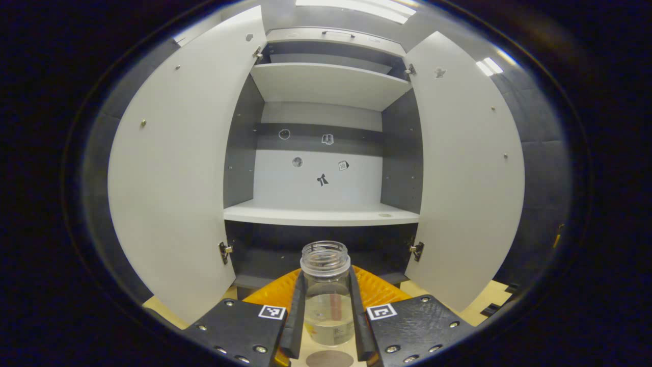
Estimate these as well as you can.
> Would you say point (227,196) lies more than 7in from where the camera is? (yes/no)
yes
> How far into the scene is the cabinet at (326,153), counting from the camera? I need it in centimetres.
63.0
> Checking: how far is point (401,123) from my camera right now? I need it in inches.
19.4
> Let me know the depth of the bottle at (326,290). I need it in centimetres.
10.3
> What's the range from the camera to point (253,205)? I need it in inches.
17.8
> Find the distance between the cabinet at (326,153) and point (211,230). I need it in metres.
0.507
